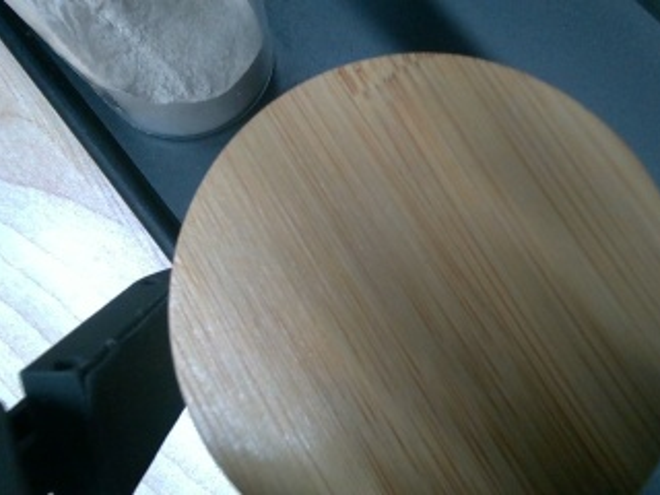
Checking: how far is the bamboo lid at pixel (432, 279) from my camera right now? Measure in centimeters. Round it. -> ~6 centimeters
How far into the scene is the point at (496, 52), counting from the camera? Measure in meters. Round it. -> ~0.16 meters
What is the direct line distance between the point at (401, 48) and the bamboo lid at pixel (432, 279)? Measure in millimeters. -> ~131 millimeters
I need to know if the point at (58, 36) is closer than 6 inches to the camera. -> yes
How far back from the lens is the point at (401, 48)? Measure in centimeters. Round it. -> ~16 centimeters
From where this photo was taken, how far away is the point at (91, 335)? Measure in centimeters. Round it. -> ~7 centimeters
